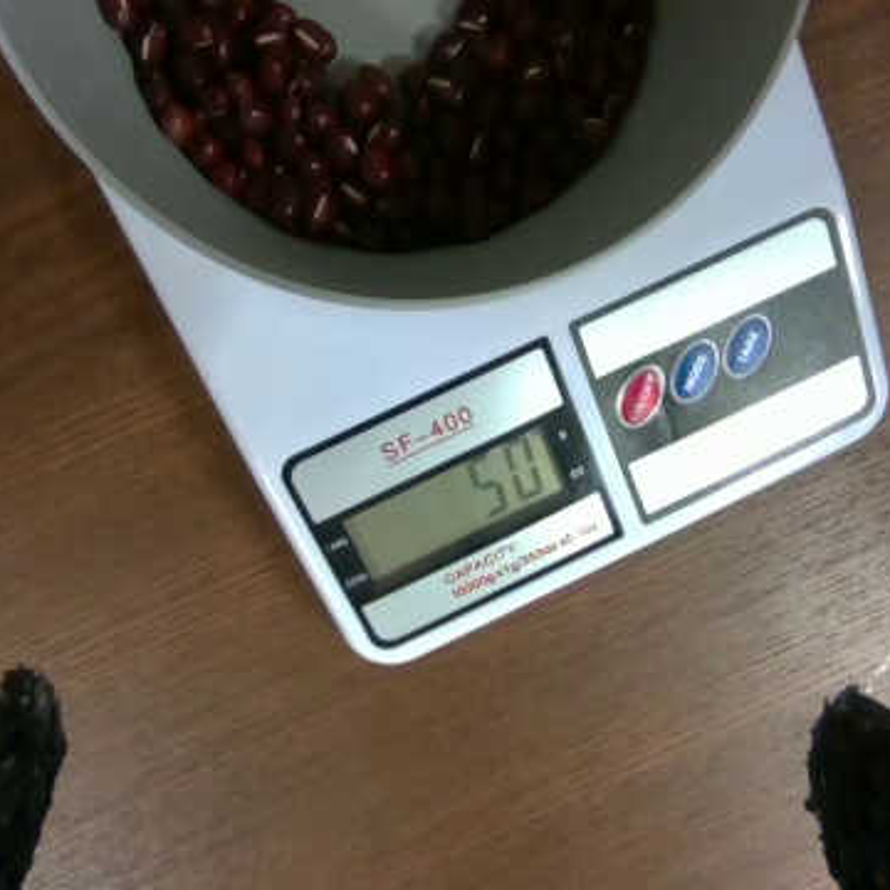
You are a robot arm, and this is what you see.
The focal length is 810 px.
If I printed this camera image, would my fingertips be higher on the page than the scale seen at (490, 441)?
No.

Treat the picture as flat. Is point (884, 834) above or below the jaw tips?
Point (884, 834) appears below the jaw tips in the picture.

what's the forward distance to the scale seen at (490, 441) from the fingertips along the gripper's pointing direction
4.0in or so.

